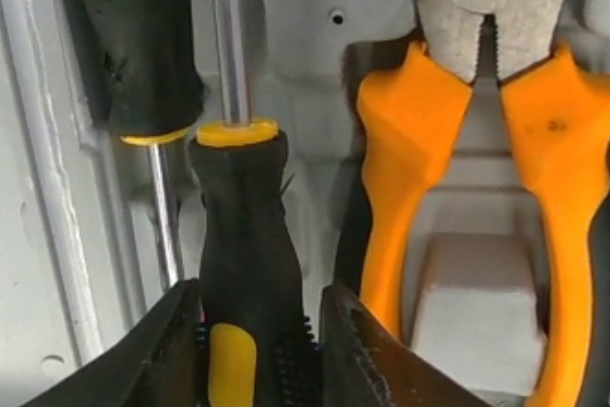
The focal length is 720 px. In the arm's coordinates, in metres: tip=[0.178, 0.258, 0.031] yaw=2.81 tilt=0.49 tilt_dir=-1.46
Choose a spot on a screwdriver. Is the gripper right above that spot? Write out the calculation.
Screwdriver: at (260, 398)
Spot straight below the gripper: (261, 299)
Error right in the image ~ 0.005 m
Error up in the image ~ -0.008 m
Image right, in the arm's axes = (cos(yaw), sin(yaw)) = (cos(2.81), sin(2.81)) = (-0.946, 0.326)
Image up, in the arm's axes = (-sin(yaw), cos(yaw)) = (-0.326, -0.946)
Move = error right * image right + error up * image up = 0.005 * (-0.946, 0.326) + (-0.008) * (-0.326, -0.946) = (-0.002, 0.009) m
Target = tip + move = (0.178, 0.258) + (-0.002, 0.009) = (0.176, 0.267) m
Distance to move = sqrt((-0.002)**2 + 0.009**2) = 0.009 m
Lined up (within 0.02 m)? 0.009 < 0.02, so yes
